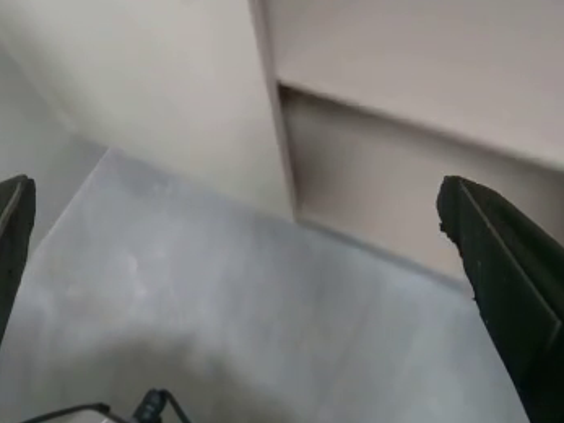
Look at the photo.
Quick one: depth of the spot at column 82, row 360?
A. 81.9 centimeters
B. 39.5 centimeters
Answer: A.
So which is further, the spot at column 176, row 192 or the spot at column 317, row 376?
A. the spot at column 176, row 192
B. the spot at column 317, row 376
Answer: A.
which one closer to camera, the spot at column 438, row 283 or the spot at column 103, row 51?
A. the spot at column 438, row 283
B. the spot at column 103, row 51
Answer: B.
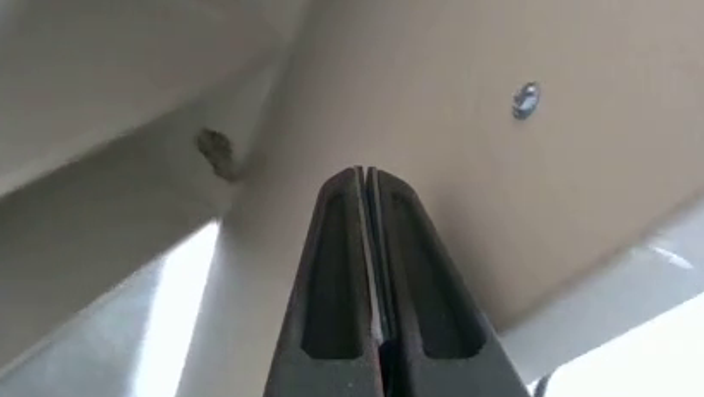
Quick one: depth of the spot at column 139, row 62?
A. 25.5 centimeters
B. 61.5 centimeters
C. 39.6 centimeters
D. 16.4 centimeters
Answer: C.
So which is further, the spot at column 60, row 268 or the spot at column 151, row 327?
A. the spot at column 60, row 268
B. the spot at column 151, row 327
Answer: B.
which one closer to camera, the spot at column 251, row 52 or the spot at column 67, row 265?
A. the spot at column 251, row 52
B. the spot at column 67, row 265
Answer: A.
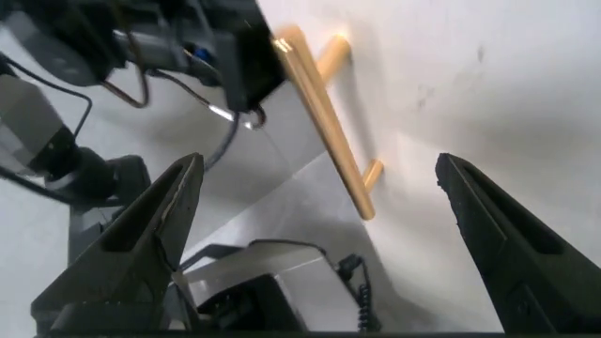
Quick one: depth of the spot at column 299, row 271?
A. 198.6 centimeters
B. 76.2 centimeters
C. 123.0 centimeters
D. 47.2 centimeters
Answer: B.
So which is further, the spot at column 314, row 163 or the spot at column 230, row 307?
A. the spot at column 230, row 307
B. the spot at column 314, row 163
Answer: B.
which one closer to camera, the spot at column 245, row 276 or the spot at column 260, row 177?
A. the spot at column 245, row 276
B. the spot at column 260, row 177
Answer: A.
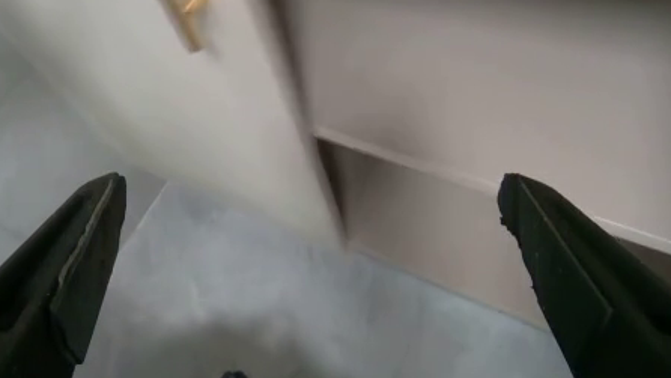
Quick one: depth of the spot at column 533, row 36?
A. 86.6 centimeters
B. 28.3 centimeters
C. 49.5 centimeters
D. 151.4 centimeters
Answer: C.
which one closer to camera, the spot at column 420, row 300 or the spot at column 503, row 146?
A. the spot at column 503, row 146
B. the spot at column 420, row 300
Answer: A.
